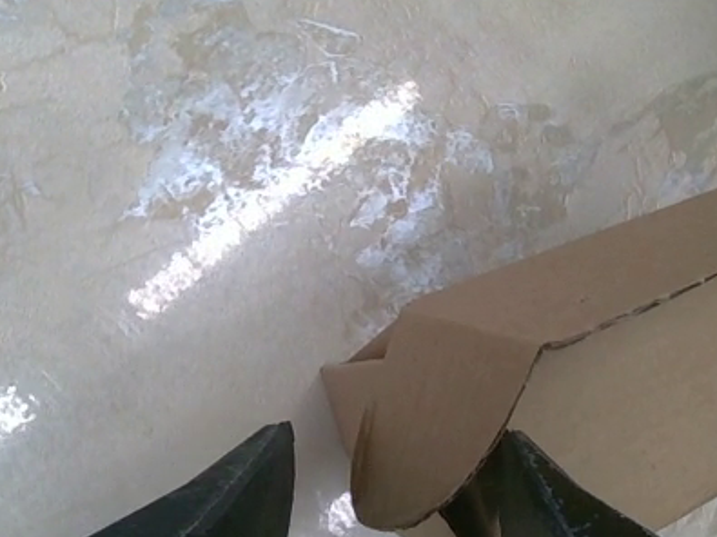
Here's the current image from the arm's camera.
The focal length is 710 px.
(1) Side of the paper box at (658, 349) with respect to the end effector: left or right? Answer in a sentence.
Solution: With respect to the fingers, the paper box at (658, 349) is located on the right.
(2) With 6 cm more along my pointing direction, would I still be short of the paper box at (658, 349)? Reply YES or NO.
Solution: NO
